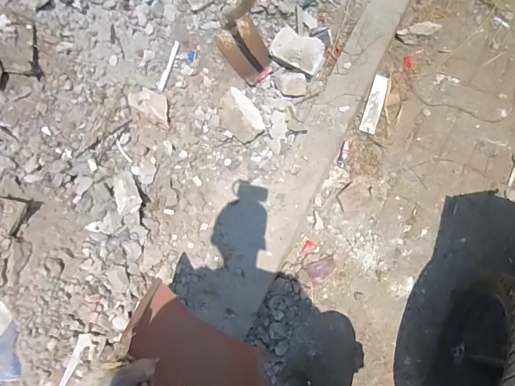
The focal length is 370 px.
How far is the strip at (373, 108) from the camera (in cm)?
146.0
